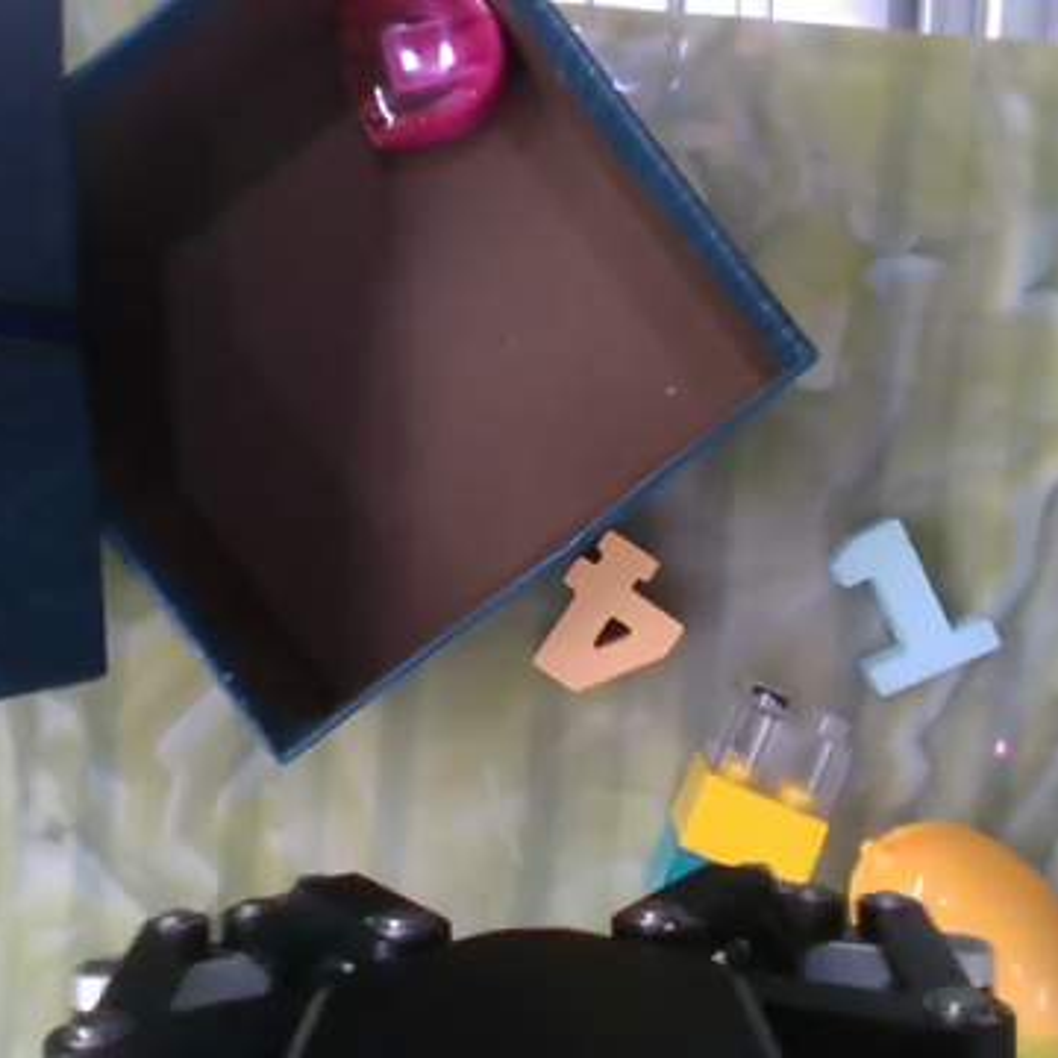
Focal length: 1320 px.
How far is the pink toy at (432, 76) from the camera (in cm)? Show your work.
Real size ≈ 4.0 cm
Opposite edges: (348, 76), (504, 76)
Size in pixels = 504 - 348 = 156 px
Distance from the camera = focal length × real size / size in pixels = 1320 × 4.0 / 156 = 33.8 cm
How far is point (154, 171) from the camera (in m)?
0.34
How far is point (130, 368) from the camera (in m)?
0.35
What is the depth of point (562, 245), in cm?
34.8
